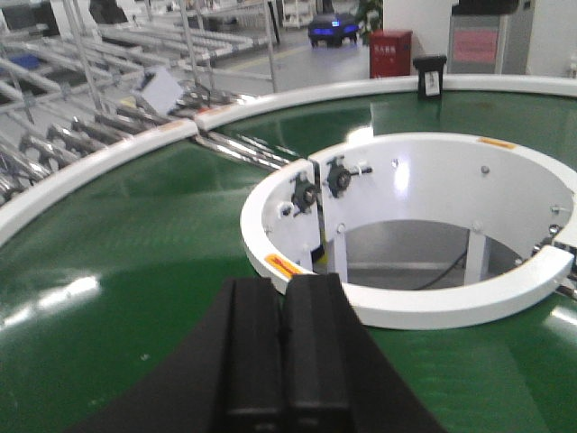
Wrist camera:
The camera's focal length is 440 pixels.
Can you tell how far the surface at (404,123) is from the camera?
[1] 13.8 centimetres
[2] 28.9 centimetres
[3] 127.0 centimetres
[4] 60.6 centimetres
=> [3]
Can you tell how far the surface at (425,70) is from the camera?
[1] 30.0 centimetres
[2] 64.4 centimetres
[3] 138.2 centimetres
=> [3]
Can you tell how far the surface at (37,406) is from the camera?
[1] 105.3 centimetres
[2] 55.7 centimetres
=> [2]
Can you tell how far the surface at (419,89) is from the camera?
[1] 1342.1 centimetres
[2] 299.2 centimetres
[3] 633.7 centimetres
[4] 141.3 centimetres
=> [4]
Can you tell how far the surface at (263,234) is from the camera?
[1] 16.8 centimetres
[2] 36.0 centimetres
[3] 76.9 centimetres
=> [3]
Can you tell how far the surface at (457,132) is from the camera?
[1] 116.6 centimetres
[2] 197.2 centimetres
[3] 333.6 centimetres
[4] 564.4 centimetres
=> [1]
